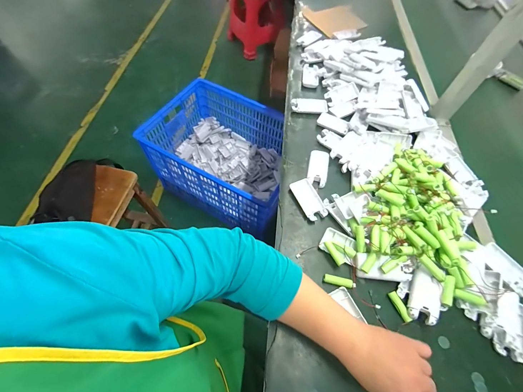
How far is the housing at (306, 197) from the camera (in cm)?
52.6
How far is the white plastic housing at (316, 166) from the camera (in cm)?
56.9
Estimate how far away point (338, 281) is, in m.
0.441
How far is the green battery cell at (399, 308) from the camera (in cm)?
42.6
